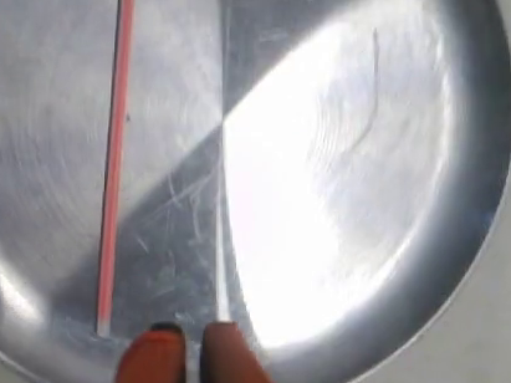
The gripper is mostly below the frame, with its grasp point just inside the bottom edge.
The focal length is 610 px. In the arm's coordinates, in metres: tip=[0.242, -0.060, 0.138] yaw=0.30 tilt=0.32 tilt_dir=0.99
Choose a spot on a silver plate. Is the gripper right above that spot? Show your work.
Silver plate: at (321, 122)
Where the gripper would land: (120, 240)
Error right in the image ≈ 0.080 m
Error up in the image ≈ 0.044 m
Image right, in the arm's axes = (cos(yaw), sin(yaw)) = (cos(0.30), sin(0.30)) = (0.955, 0.296)
Image up, in the arm's axes = (-sin(yaw), cos(yaw)) = (-0.296, 0.955)
Move = error right × image right + error up × image up = 0.080 × (0.955, 0.296) + 0.044 × (-0.296, 0.955) = (0.063, 0.066) m
Goal = tip + move = (0.242, -0.060) + (0.063, 0.066) = (0.305, 0.006) m
Distance to move = √(0.063² + 0.066²) = 0.091 m
Lined up (within 0.02 m)? 0.091 ≥ 0.02, so no
